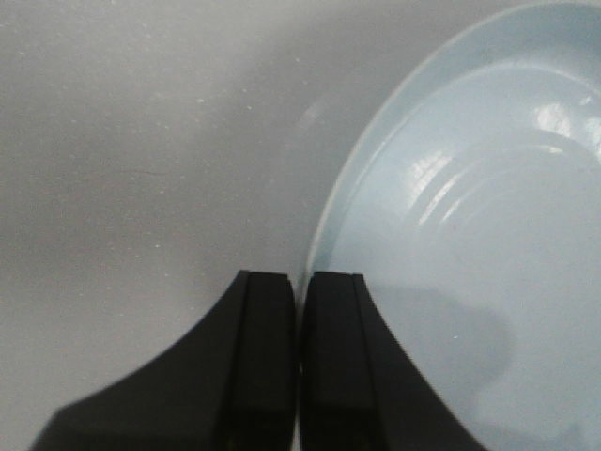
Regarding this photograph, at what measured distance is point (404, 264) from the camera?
150 millimetres

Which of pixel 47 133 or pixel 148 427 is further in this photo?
pixel 47 133

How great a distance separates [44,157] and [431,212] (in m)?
0.12

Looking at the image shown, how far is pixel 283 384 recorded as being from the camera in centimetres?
7.6

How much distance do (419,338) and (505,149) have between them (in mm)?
70

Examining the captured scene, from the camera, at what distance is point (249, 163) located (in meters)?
0.15

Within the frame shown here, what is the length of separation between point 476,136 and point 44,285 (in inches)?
5.90

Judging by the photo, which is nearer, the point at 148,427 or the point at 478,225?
the point at 148,427

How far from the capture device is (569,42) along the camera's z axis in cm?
15.1

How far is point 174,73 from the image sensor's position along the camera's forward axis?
0.15 m

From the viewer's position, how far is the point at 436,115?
0.15 m

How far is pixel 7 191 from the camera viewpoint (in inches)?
5.71

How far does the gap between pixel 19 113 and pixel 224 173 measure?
64 mm

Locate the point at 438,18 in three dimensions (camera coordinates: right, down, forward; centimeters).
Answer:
(4.6, -6.3, 15.6)

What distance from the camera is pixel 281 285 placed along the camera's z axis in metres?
0.11

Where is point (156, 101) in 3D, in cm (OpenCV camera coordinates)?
(-4.6, -3.3, 14.8)

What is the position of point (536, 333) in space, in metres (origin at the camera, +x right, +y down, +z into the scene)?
(0.085, 0.046, 0.168)

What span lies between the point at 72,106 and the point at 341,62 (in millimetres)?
86

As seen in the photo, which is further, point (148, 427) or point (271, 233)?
point (271, 233)

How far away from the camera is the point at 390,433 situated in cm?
6.5
